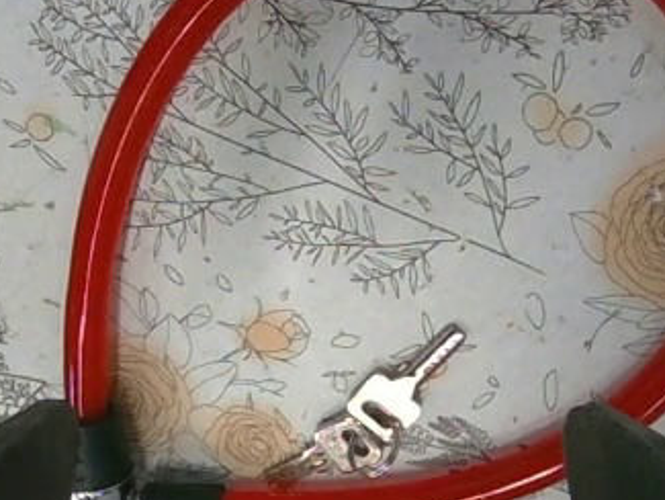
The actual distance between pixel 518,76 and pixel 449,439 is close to 107 millimeters.
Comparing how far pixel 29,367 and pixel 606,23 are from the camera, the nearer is pixel 606,23.
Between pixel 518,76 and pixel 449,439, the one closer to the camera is pixel 518,76.
